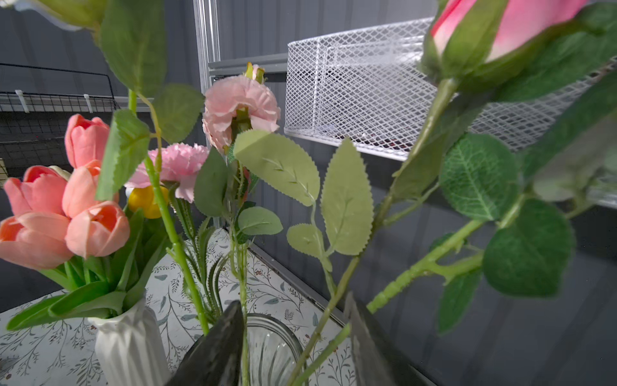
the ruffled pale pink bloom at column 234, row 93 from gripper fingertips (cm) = 17.7
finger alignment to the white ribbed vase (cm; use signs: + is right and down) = [-19.1, 17.0]
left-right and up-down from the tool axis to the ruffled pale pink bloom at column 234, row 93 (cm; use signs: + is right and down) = [-6.1, -7.3]
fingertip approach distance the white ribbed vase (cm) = 7.7
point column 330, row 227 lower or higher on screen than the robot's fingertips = higher
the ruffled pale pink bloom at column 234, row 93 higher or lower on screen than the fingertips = higher
